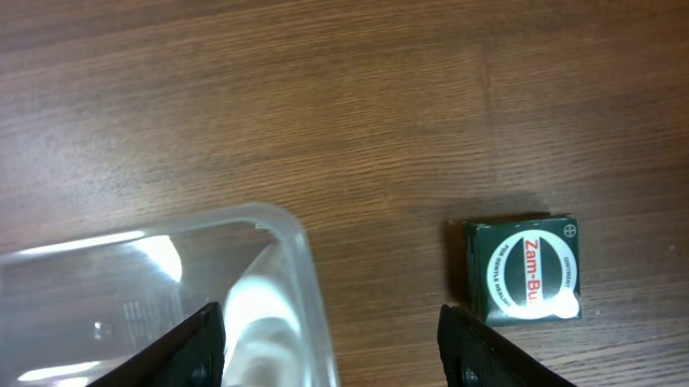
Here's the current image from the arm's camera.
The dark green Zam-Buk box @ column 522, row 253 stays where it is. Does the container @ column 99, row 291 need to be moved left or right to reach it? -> Right.
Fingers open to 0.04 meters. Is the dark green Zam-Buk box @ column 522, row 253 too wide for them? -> Yes.
